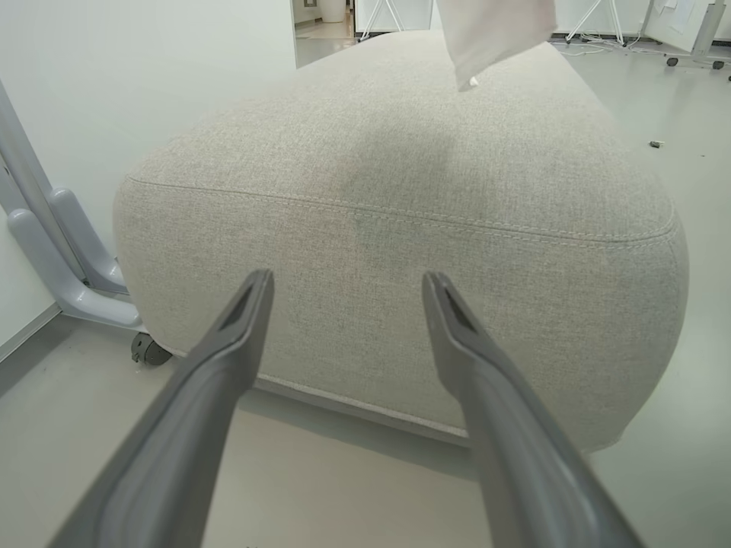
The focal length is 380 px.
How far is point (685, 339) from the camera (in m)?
0.549
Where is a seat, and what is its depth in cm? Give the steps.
Location: (398, 191)
Edges: (115, 199), (687, 264)
Span in pixels = sqrt((687 - 115)^2 + (264 - 199)^2) = 576 px
Actual span: about 48.7 cm
Distance from the camera = focal length * actual span / span in pixels = 380 * 48.7 / 576 = 32.1 cm
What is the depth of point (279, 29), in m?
1.084
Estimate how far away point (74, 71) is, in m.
0.543
